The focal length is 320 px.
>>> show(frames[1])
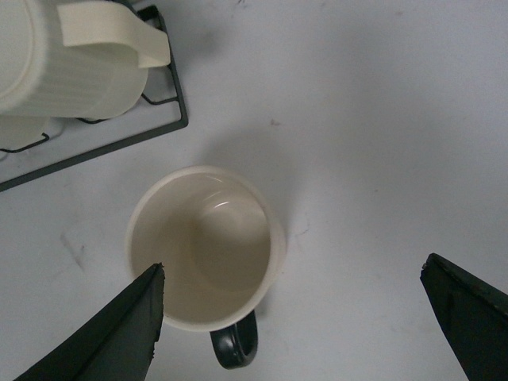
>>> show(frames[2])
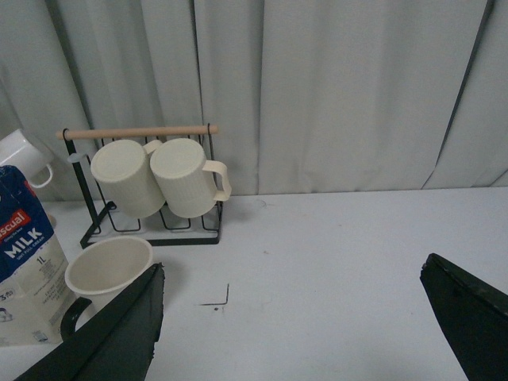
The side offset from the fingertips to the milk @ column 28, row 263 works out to 23.2 cm left.
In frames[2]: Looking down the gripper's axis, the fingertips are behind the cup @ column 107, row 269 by 21.6 cm.
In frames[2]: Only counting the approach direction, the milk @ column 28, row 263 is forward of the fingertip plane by 15.7 cm.
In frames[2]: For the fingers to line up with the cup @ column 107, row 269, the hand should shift 19.2 cm left.
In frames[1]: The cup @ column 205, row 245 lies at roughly 26.6 cm from the camera.
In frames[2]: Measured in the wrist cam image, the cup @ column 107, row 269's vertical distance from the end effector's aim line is 20.8 cm down.
